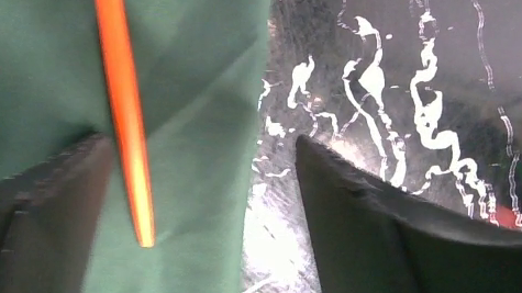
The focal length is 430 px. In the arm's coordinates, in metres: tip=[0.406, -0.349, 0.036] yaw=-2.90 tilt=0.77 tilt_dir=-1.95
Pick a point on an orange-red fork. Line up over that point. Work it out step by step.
Orange-red fork: at (111, 29)
Spot straight below the gripper: (181, 129)
Error right in the image ~ -0.026 m
Error up in the image ~ 0.039 m
Image right, in the arm's axes = (cos(yaw), sin(yaw)) = (cos(-2.90), sin(-2.90)) = (-0.971, -0.239)
Image up, in the arm's axes = (-sin(yaw), cos(yaw)) = (0.239, -0.971)
Move = error right * image right + error up * image up = -0.026 * (-0.971, -0.239) + 0.039 * (0.239, -0.971) = (0.035, -0.032) m
Goal = tip + move = (0.406, -0.349) + (0.035, -0.032) = (0.441, -0.381) m
Distance to move = sqrt(0.035**2 + (-0.032)**2) = 0.047 m
Lined up already (within 0.02 m)? 0.047 >= 0.02, so no
